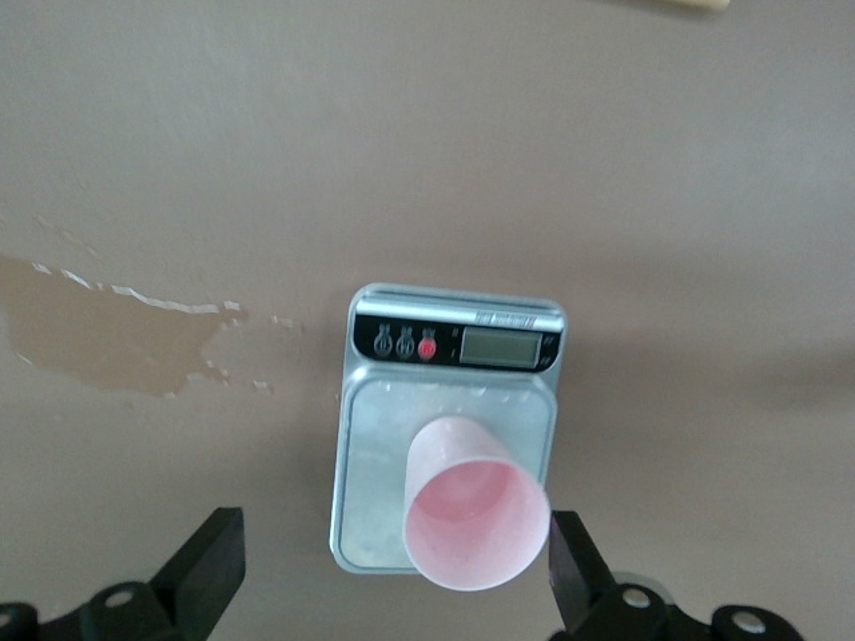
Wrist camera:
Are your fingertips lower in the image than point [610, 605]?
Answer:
No.
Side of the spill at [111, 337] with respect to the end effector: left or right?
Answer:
Left, that's it.
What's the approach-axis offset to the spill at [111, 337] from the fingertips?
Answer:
Approx. 173 millimeters.
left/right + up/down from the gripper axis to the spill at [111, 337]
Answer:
You'd move 198 millimeters left and 40 millimeters up.
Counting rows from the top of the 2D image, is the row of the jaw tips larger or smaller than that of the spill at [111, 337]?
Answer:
The row number is larger for the jaw tips.
